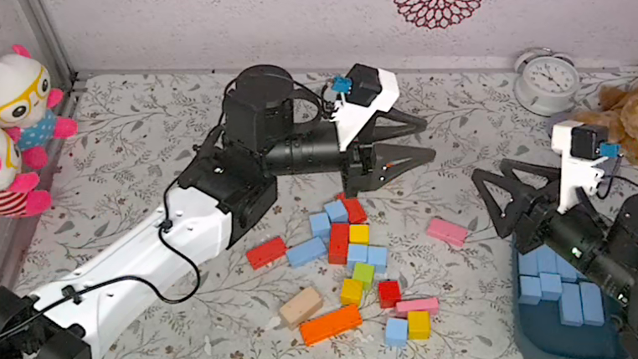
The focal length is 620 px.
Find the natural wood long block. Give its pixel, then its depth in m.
(301, 307), 0.906 m
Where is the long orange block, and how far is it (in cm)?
(326, 327), 90.7 cm
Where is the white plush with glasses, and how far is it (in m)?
(16, 90), 0.954 m
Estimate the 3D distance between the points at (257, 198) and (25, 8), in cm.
75.6
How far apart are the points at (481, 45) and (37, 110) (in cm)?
81.9
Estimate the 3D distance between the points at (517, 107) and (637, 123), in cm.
25.4
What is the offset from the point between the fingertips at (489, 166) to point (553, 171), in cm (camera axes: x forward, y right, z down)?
-2.7, 6.5, 0.4
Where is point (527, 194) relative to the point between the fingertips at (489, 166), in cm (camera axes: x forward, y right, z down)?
-8.7, 1.7, 2.4
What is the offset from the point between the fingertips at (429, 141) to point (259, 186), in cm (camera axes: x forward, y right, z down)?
-8.0, -17.9, 4.3
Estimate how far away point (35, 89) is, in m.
0.971
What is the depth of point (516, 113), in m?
1.183
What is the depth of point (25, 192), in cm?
95.7
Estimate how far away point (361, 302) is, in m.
0.932
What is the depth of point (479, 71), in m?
1.265
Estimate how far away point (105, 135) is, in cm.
114.6
